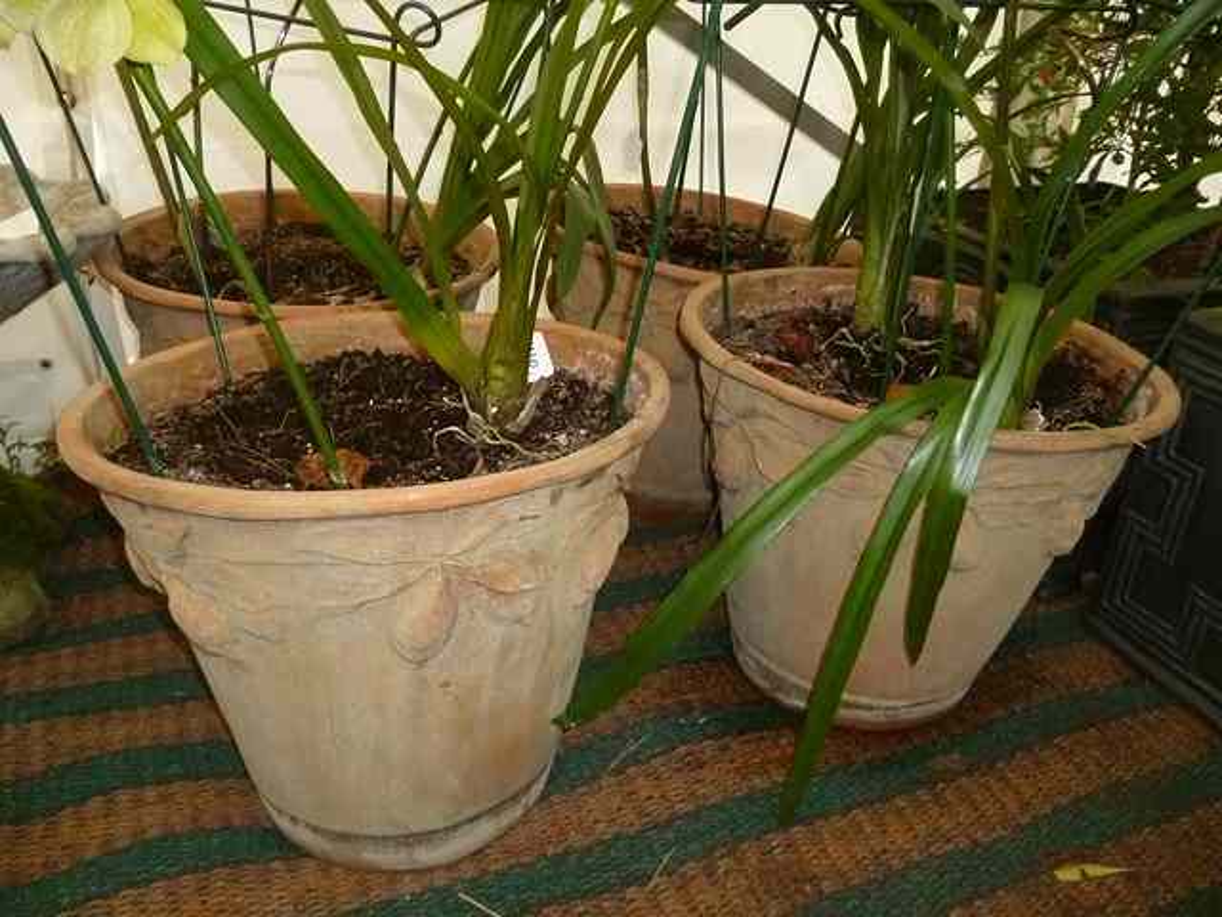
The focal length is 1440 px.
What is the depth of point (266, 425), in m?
1.093
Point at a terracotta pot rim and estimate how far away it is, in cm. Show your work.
Position in the image: (359, 501)
Edge pixels: (73, 467), (657, 426)
Size in the image = √((657 − 73)² + (467 − 426)²) = 585 px
Physical size ≈ 38.1 cm
Distance = focal length × physical size / size in the image = 1440 × 38.1 / 585 = 93.8 cm
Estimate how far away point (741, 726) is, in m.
1.330
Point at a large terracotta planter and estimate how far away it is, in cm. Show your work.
Position in the image: (380, 606)
Edge pixels: (88, 394), (552, 732)
Size in the image = √((552 − 88)² + (732 − 394)²) = 574 px
Physical size ≈ 41.0 cm
Distance = focal length × physical size / size in the image = 1440 × 41.0 / 574 = 102.9 cm
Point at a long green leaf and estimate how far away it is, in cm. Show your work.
Position in the image: (865, 602)
Edge pixels: (781, 820), (961, 392)
Size in the image = √((961 − 781)² + (820 − 392)²) = 464 px
Physical size ≈ 30.9 cm
Distance = focal length × physical size / size in the image = 1440 × 30.9 / 464 = 95.9 cm
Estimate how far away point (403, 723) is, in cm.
105.8
